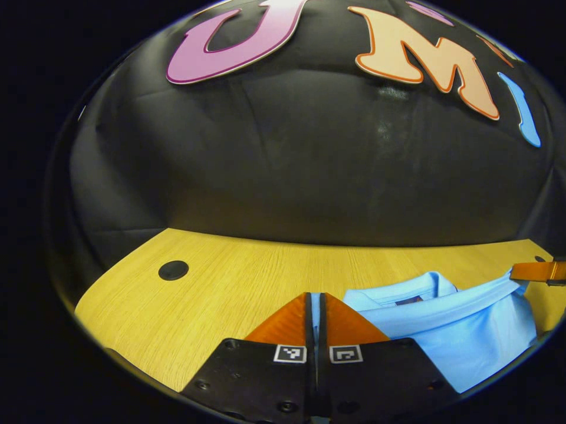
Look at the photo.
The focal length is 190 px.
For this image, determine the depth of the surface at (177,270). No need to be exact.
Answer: 26 cm
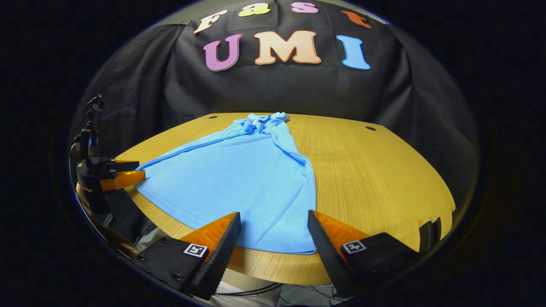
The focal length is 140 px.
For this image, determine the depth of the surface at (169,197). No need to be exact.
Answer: 18 cm
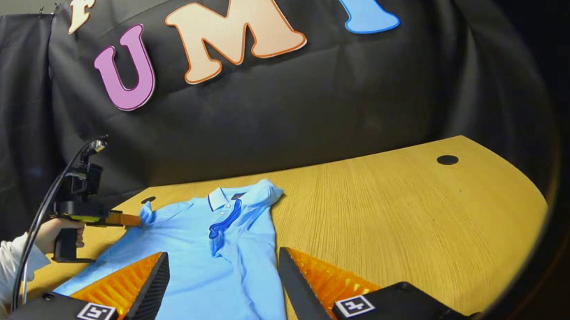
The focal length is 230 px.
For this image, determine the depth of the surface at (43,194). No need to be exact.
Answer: 51 cm
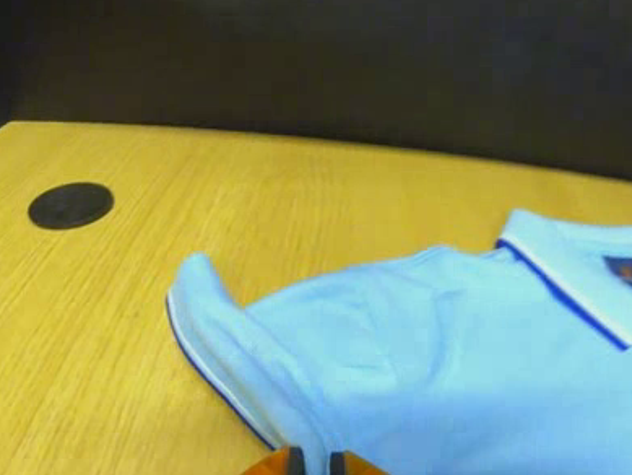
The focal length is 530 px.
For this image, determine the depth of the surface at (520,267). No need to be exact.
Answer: 27 cm
